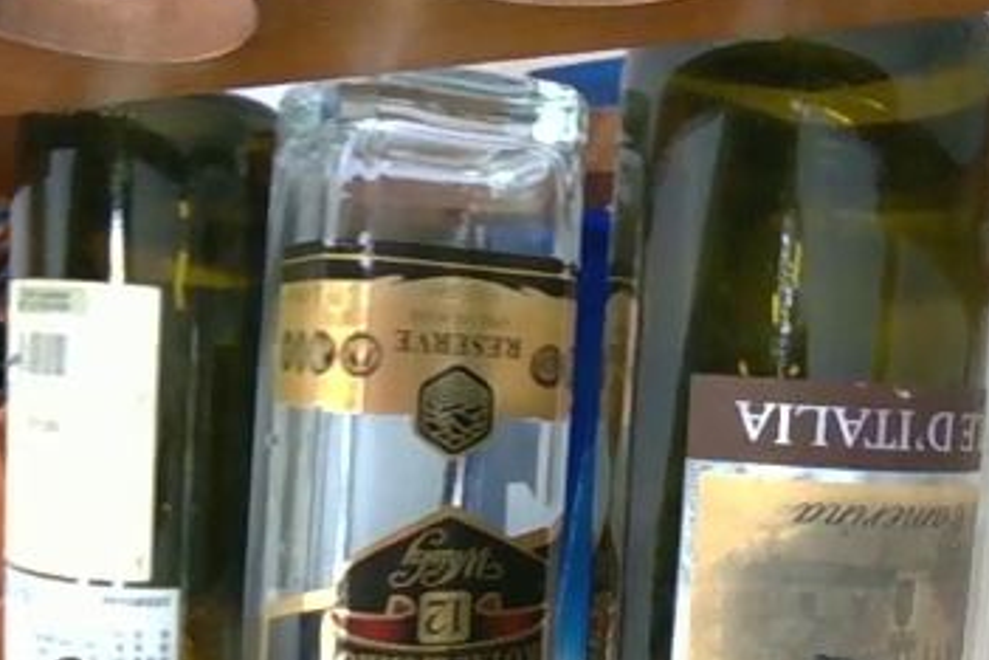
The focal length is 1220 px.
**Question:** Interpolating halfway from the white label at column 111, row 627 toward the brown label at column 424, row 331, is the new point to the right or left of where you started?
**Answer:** right

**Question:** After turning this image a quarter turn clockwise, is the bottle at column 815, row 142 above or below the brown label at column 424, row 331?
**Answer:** below

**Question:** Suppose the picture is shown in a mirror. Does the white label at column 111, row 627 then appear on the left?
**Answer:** no

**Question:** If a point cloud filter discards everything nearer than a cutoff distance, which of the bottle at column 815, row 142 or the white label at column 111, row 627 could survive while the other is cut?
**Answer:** the white label

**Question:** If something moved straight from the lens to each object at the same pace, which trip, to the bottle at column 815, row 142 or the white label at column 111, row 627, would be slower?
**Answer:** the white label

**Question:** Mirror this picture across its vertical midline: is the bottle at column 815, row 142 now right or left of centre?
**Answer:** left

